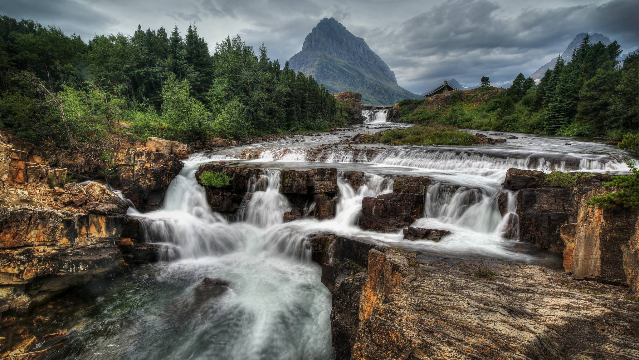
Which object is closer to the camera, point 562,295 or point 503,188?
point 562,295

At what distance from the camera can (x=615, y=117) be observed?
74.7 ft

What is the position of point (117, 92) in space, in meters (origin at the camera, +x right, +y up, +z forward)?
(-26.56, 11.55, 32.28)

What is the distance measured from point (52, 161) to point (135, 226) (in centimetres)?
735

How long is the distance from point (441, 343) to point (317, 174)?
35.1 ft

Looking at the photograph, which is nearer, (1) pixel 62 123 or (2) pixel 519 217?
(2) pixel 519 217

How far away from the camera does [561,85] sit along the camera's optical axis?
100ft

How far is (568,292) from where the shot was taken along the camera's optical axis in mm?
4453

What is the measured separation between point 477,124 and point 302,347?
4772 centimetres

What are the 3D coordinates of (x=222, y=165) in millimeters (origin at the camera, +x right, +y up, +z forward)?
(-6261, 958, 15867)

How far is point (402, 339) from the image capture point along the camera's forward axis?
2.77 metres

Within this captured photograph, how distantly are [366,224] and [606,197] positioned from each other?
7.41 meters

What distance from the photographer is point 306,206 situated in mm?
13688

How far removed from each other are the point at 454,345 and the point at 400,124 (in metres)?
62.6

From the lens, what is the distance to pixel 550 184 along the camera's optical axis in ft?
33.4

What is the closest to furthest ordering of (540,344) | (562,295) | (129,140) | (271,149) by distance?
(540,344) < (562,295) < (129,140) < (271,149)

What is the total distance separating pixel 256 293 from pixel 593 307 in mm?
8402

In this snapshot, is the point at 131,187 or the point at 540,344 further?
the point at 131,187

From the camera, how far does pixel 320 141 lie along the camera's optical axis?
33250 mm

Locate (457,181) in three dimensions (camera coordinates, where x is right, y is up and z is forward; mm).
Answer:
(7223, -73, 12844)

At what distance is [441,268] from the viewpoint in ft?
18.0

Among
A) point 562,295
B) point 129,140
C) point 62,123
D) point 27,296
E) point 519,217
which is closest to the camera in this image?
point 562,295

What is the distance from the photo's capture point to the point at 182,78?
4128 cm
